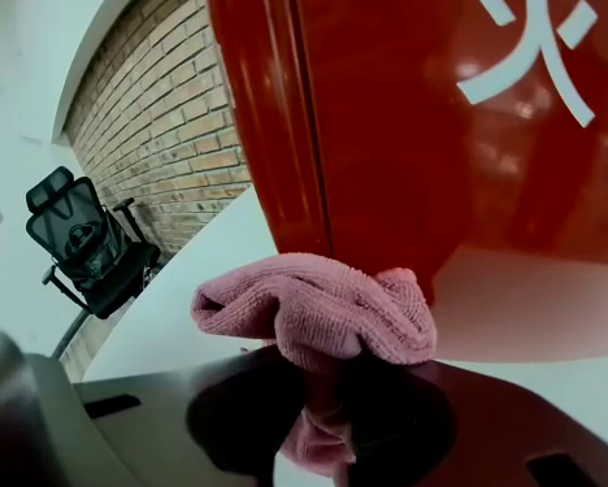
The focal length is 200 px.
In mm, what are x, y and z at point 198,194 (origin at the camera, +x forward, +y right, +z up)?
(757, -436, 201)

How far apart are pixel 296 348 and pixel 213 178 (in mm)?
731

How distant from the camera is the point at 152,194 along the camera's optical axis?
2.935 feet

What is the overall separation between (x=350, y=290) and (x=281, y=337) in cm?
3.3

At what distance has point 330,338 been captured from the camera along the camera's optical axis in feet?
0.222

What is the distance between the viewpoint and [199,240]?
32.5 centimetres

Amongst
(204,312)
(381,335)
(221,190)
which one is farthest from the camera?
(221,190)

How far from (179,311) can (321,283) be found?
0.241 m

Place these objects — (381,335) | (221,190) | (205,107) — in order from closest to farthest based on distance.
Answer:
(381,335) → (205,107) → (221,190)

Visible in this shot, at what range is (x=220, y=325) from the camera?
81 millimetres

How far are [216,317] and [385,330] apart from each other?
72 mm

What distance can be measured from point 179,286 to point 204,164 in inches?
21.25

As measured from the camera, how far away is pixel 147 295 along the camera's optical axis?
26.2cm

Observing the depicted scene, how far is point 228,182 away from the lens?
2.157 ft

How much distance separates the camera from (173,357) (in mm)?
186

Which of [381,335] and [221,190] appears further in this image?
[221,190]

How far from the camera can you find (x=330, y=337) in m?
0.068

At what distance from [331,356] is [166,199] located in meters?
1.086

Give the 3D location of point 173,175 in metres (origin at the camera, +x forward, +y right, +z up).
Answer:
(0.743, -0.555, 0.282)

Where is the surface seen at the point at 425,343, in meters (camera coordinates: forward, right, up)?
(0.064, 0.047, -0.040)

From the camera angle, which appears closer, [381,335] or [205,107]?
[381,335]

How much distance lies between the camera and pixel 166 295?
0.252 m
